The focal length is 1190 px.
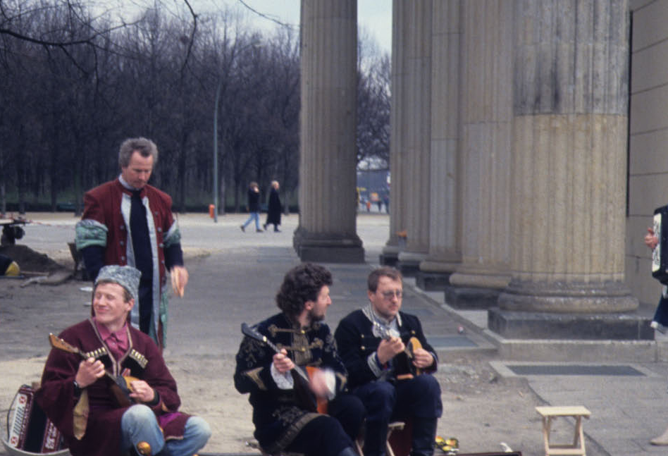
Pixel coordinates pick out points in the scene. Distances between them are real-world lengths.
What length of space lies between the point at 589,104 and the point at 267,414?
6177mm

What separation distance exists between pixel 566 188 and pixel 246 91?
6827 centimetres

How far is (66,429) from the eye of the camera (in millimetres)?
5666

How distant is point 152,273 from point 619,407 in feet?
12.2

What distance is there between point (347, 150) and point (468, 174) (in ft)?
37.6

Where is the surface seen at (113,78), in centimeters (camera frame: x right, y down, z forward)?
(-1210, -820, 6563)

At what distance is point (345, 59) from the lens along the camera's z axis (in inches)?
1036

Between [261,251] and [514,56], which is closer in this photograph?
[514,56]

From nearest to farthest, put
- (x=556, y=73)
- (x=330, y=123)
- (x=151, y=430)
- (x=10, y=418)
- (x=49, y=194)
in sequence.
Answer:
(x=151, y=430), (x=10, y=418), (x=556, y=73), (x=330, y=123), (x=49, y=194)

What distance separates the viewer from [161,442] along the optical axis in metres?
5.61

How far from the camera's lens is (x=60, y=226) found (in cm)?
4339

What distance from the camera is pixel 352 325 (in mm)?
6477

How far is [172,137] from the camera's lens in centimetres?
7039

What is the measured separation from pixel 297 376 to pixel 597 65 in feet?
20.5

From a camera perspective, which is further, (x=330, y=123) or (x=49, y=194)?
(x=49, y=194)

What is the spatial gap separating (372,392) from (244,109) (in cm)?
7044

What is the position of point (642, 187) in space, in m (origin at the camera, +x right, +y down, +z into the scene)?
(3.96, -0.52, 15.23)

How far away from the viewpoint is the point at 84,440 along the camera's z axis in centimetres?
568

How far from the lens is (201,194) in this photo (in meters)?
79.8

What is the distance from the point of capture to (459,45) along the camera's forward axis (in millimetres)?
17515

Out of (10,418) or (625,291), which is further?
(625,291)

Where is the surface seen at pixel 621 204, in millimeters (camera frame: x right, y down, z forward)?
(2752, -222, 11350)

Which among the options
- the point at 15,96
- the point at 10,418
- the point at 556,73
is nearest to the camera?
the point at 10,418
